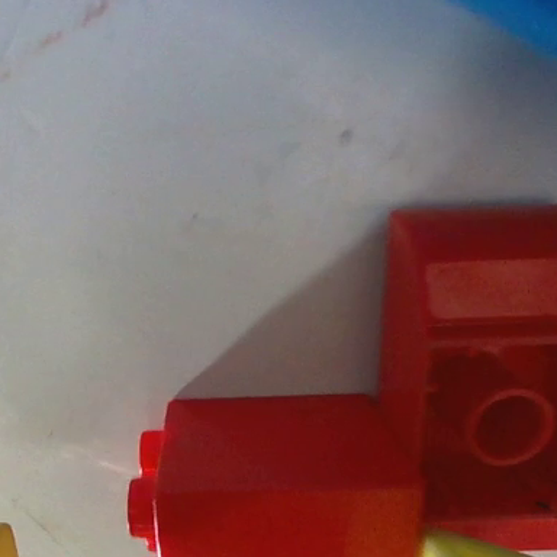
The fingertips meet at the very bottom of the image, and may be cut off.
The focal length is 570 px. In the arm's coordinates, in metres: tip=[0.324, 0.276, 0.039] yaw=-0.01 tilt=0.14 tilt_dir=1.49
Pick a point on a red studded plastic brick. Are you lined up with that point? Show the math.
Red studded plastic brick: pixel (277, 506)
Spot straight below the gripper: (209, 551)
Gap right in the image ≈ 0.009 m
Gap up in the image ≈ 0.015 m
Image right, in the arm's axes = (cos(yaw), sin(yaw)) = (cos(-0.01), sin(-0.01)) = (1.000, -0.010)
Image up, in the arm's axes = (-sin(yaw), cos(yaw)) = (0.010, 1.000)
Move = gap right × image right + gap up × image up = 0.009 × (1.000, -0.010) + 0.015 × (0.010, 1.000) = (0.009, 0.015) m
New position = tip + move = (0.324, 0.276) + (0.009, 0.015) = (0.333, 0.291) m
Length of the move = √(0.009² + 0.015²) = 0.017 m
Lined up (within 0.02 m)? 0.017 < 0.02, so yes
